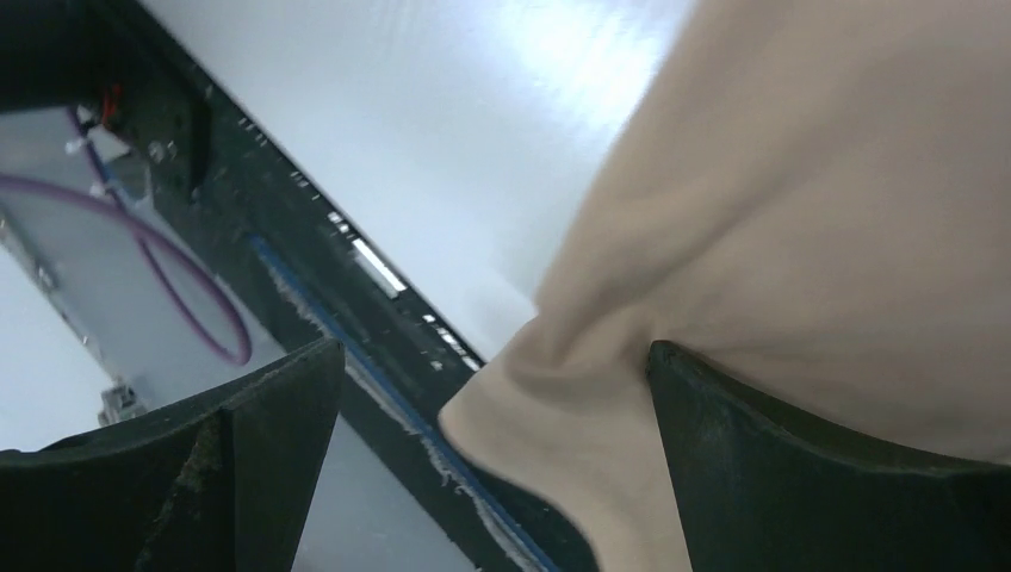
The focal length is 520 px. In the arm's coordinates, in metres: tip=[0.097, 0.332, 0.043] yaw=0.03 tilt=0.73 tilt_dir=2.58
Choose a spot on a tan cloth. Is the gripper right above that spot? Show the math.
Tan cloth: at (788, 241)
Where the gripper would land: (522, 328)
Error right in the picture ≈ 0.063 m
Error up in the picture ≈ 0.040 m
Picture right, in the arm's axes = (cos(yaw), sin(yaw)) = (cos(0.03), sin(0.03)) = (1.000, 0.030)
Picture up, in the arm's axes = (-sin(yaw), cos(yaw)) = (-0.030, 1.000)
Move = error right * picture right + error up * picture up = 0.063 * (1.000, 0.030) + 0.040 * (-0.030, 1.000) = (0.062, 0.042) m
New position = tip + move = (0.097, 0.332) + (0.062, 0.042) = (0.159, 0.374) m
Length of the move = sqrt(0.062^2 + 0.042^2) = 0.075 m
Lined up (within 0.02 m)? 0.075 >= 0.02, so no
